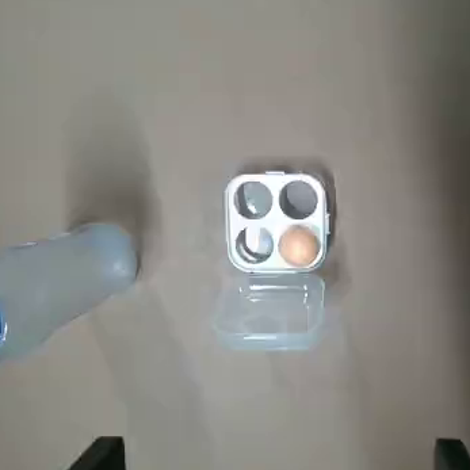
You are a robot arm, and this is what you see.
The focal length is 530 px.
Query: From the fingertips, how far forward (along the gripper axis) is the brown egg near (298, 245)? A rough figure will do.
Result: ~39 centimetres.
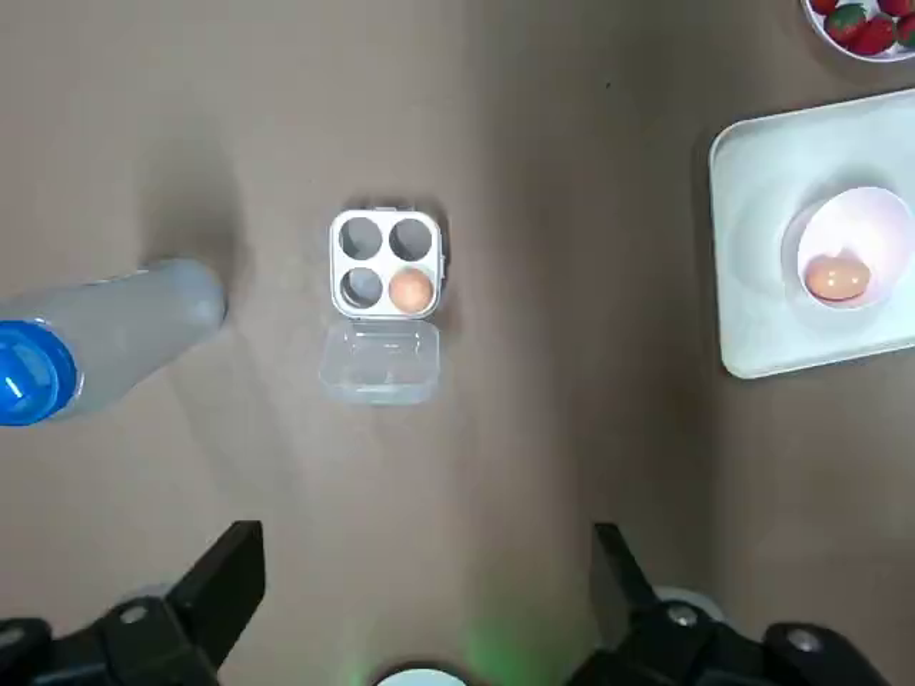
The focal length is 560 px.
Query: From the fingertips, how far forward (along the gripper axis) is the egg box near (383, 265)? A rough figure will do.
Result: ~39 centimetres.
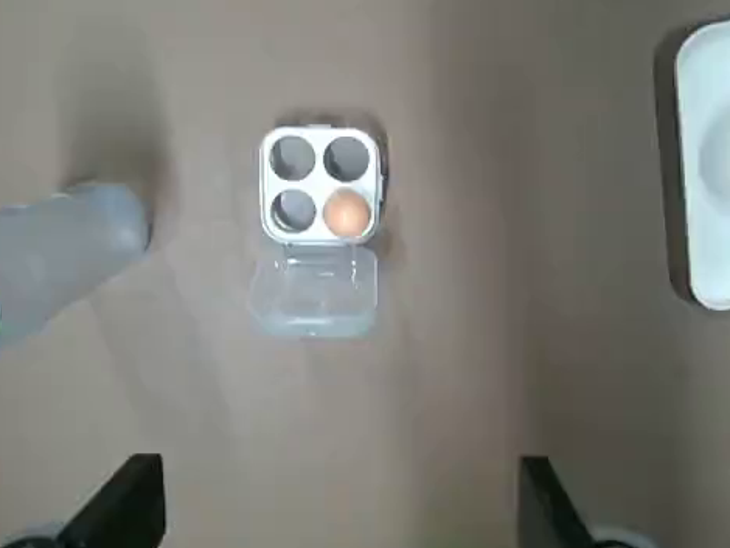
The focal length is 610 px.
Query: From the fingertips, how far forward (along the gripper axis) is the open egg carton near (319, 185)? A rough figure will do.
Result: ~39 centimetres.
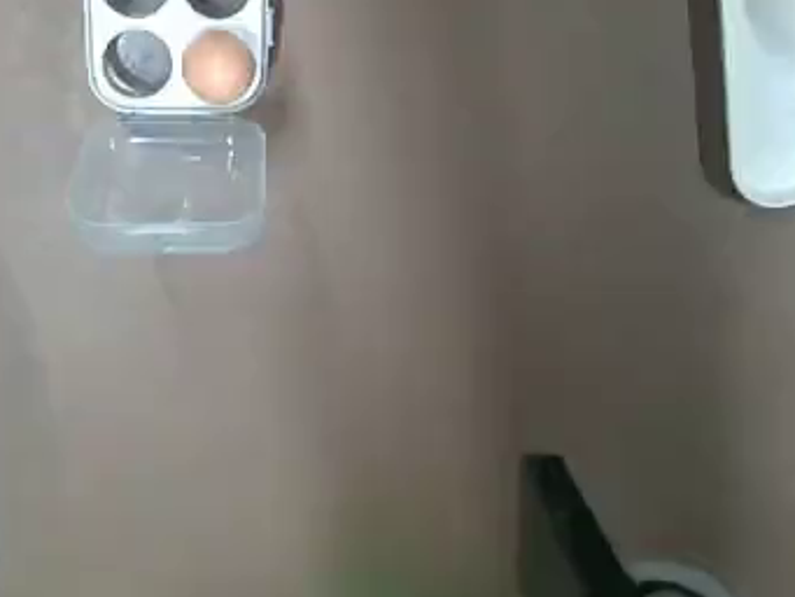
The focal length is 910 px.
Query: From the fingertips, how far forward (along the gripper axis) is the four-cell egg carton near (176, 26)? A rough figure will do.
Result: ~38 centimetres.
